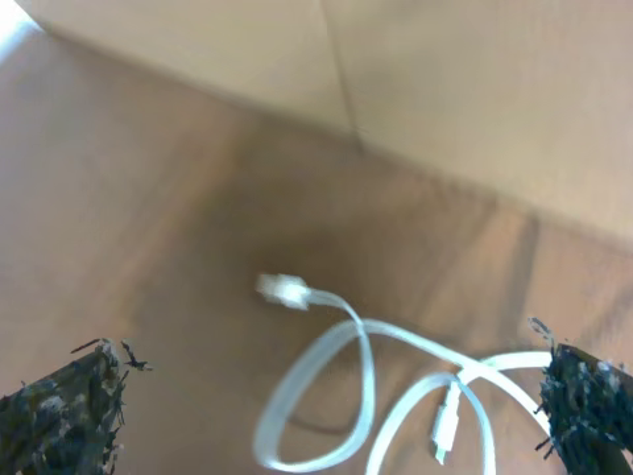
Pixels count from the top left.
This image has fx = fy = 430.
If the end effector travels 74 mm straight along where it's pointed, does it stop short of the white plug at (284, 289)?
Yes.
From the wrist camera view, is the white plug at (284, 289) on the gripper's left side?
Yes.
